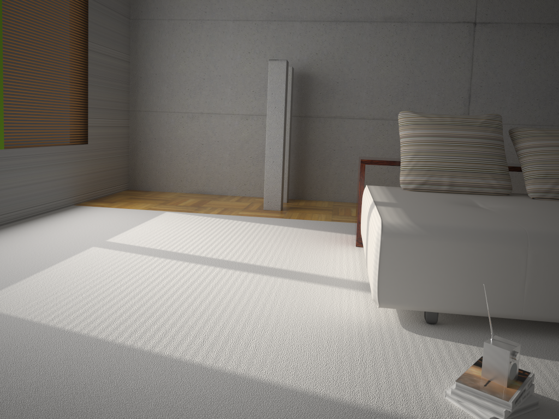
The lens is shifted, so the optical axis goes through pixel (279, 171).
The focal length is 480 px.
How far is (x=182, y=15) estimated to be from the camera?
20.9 feet

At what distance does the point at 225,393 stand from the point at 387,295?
960mm

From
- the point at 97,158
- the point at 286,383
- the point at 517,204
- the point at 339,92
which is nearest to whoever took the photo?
the point at 286,383

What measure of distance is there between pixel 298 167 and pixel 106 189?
2.46 meters

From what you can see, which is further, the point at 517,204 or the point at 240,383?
the point at 517,204

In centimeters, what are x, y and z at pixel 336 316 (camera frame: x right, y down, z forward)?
(29, 74, 247)

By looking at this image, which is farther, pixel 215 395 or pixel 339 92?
pixel 339 92

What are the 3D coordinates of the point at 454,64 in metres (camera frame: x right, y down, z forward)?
(2.17, -1.33, 5.99)

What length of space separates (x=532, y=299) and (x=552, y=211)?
809 millimetres

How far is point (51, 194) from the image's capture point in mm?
4902

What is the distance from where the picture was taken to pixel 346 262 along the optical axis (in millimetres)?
3474

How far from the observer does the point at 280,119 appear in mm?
5372

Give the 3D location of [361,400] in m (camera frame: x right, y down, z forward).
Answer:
(0.29, 0.81, 1.71)

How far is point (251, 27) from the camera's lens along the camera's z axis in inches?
247

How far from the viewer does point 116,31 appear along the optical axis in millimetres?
6105

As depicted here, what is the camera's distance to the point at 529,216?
2.63m

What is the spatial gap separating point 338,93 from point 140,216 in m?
2.95

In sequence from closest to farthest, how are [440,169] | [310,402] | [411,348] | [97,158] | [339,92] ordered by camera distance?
[310,402], [411,348], [440,169], [97,158], [339,92]

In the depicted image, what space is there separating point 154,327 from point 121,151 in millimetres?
4535

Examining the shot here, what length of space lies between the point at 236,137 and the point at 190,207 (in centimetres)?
134

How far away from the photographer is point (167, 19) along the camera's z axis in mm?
6410

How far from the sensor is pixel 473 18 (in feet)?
19.4

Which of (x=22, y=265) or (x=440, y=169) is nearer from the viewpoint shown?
(x=22, y=265)
